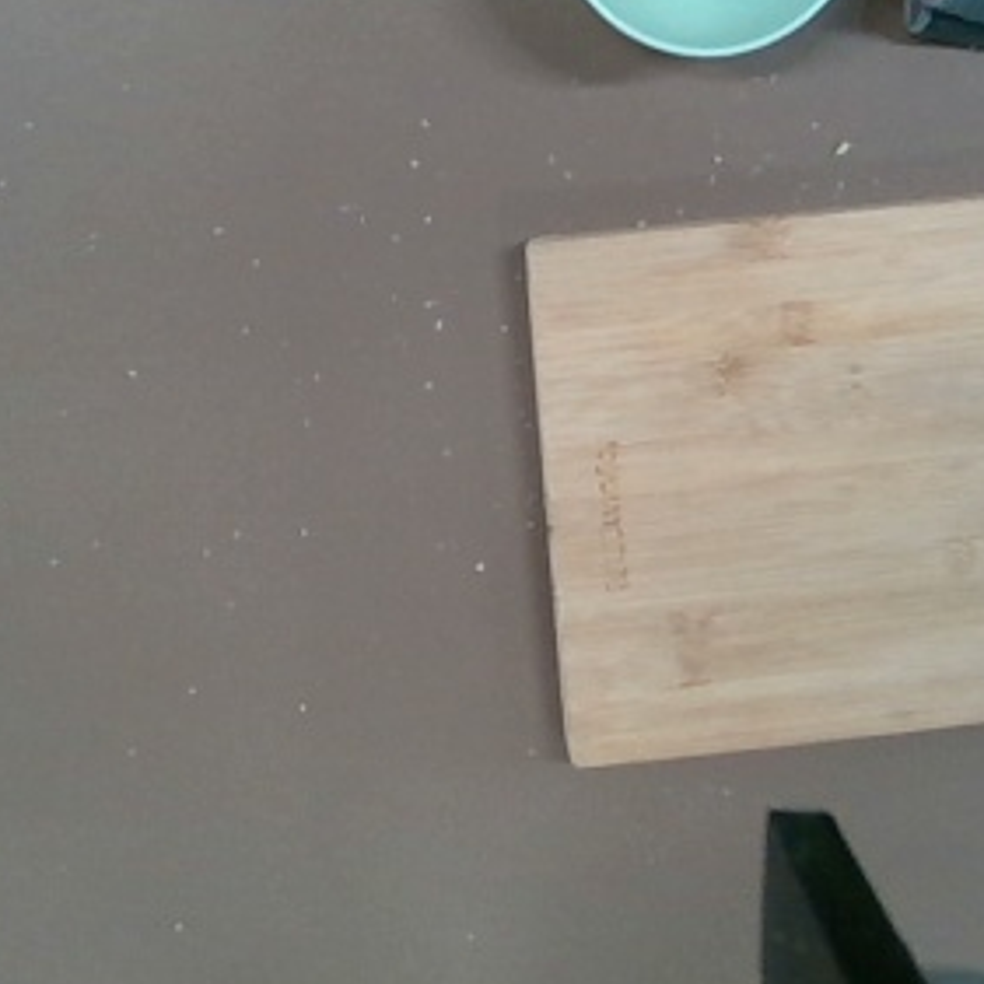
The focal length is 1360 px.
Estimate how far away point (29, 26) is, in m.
0.547
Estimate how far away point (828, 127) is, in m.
0.571
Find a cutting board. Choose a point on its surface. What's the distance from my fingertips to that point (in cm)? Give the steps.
Where the fingertips would meet: at (378, 842), depth ≈ 16.4 cm
Cutting board: at (821, 534), depth ≈ 59.2 cm
Ahead = object depth − fingertip depth = 59.2 − 16.4 = 42.8 cm
Right of the fingertips ≈ 16.5 cm
Down from the fingertips ≈ 2.1 cm
Total distance = √(ahead² + right² + down²) = √(42.8² + 16.5² + 2.1²) = 45.9 cm
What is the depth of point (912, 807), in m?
0.637
